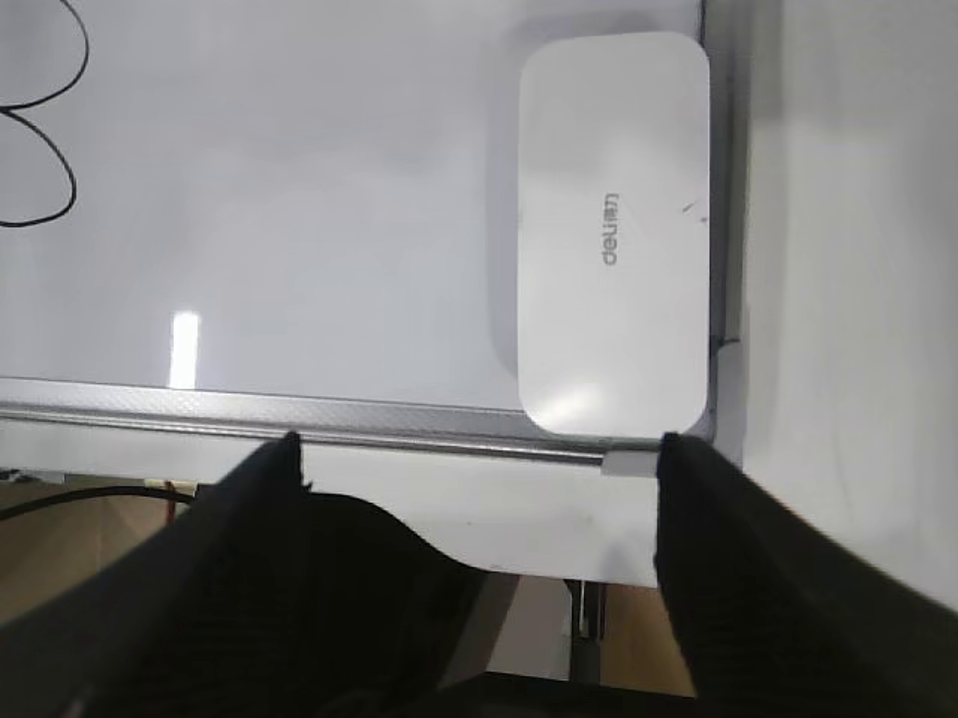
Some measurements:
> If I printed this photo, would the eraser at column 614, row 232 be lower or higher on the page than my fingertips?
Higher
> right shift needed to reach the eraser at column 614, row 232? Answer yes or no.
Yes
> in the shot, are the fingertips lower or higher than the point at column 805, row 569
Higher
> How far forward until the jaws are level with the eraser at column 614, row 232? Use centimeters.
12.8 centimeters
